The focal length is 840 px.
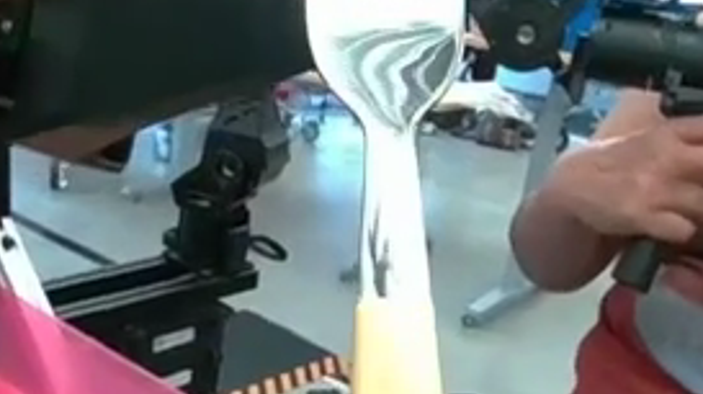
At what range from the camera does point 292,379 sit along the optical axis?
2332 millimetres

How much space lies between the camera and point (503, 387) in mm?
2520

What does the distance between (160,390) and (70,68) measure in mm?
315

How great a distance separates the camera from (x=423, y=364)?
10.0 cm

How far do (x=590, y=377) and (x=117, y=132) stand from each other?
68.5 cm

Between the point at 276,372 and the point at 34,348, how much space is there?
6.147ft

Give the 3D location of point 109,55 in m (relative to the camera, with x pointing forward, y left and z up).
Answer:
(0.168, 0.048, 0.028)

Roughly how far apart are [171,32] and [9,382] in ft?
1.491

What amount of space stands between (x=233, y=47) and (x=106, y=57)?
28 mm

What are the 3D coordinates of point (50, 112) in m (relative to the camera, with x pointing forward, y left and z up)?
(0.173, 0.062, 0.017)

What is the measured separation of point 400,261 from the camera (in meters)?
0.109

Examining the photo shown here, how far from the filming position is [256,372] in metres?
2.334

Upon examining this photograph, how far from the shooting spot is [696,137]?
521mm

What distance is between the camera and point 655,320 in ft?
2.282

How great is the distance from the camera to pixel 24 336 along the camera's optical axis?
529 millimetres

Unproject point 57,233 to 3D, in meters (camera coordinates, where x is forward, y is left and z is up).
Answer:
(3.224, 1.150, -0.143)

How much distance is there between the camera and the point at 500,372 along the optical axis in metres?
2.621

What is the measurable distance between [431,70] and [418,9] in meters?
0.010
